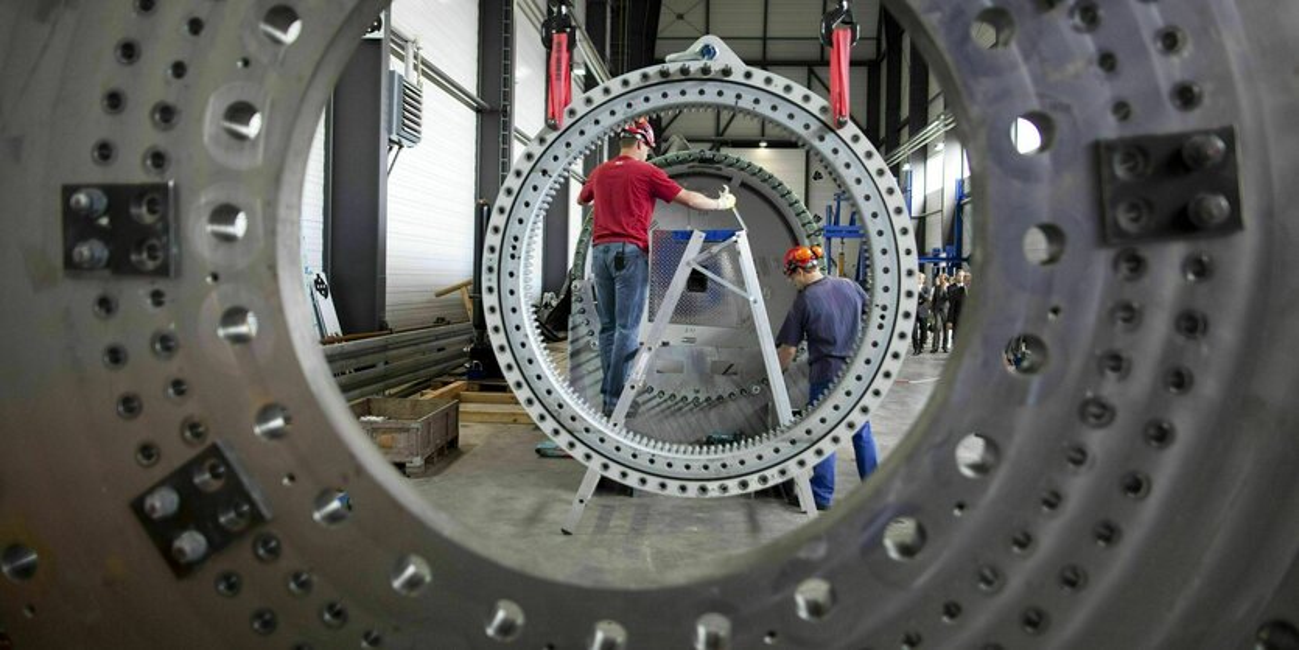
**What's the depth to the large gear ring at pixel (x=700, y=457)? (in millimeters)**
4267

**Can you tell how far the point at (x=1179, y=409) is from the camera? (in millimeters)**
1821

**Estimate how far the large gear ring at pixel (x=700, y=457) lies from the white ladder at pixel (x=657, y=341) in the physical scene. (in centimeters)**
88.0

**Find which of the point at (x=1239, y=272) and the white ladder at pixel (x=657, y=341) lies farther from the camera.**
white ladder at pixel (x=657, y=341)

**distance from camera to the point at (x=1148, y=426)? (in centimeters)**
182.9

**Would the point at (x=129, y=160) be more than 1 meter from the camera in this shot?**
Yes.

